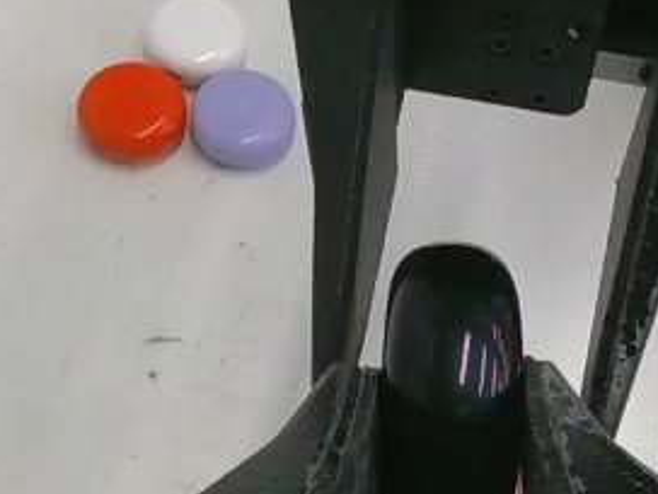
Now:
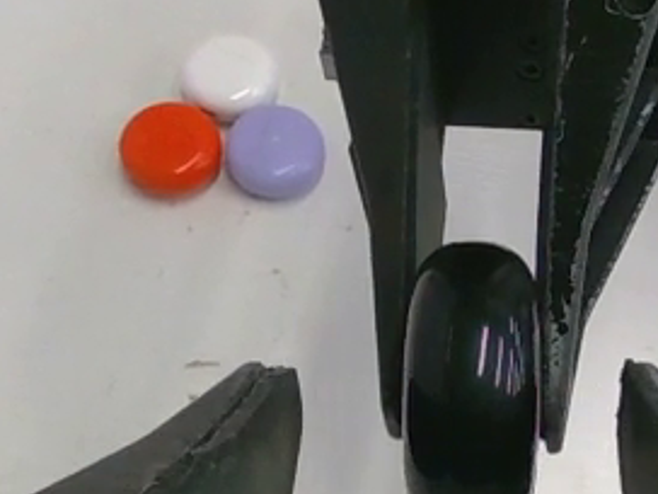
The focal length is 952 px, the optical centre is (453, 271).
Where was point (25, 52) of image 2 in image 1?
out of view
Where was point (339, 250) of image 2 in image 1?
[309, 224]
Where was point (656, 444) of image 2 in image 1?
on the gripper
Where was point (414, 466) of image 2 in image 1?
moved
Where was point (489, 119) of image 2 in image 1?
moved
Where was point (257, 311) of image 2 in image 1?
[222, 285]
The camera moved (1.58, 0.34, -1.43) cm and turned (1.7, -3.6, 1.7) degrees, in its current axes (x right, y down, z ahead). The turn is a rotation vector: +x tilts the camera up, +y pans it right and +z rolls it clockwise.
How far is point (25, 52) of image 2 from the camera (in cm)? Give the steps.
In image 1: out of view, so can't triangulate
Depth by eye ≈ 49.2 cm
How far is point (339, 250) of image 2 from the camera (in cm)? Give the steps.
In image 1: (309, 224)
Lens distortion: small
Without the rotation = (309, 224) rotated by (-1.7, 3.6, -1.7) degrees = (369, 256)
Parallax in x = 369 − 339 = 30 px
Pixels from centre = 369 − 453 = -84 px
Depth = (focal length × move right − pixels from centre × move ahead) / parallax = (952 × 1.58 − (-84) × (-1.43)) / 30 = (1504.16 − 120.12) / 30 = 1384.04 / 30 = 46.1 cm
